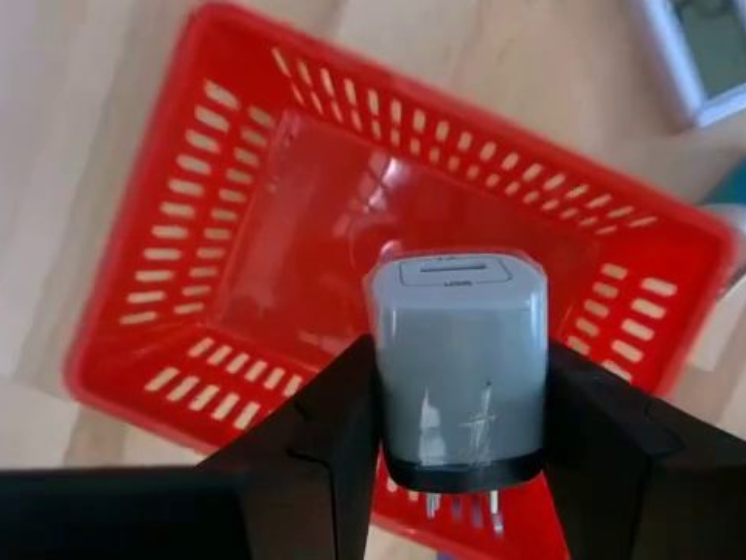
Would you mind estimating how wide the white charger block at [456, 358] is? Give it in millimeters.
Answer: 29 mm.
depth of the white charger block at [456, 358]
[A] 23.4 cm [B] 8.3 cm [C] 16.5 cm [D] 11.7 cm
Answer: B
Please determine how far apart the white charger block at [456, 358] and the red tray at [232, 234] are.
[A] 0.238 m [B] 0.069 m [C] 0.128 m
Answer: C
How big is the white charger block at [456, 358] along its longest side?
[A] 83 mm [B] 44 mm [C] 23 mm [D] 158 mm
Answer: B
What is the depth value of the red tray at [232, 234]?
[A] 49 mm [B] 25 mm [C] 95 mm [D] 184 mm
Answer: D
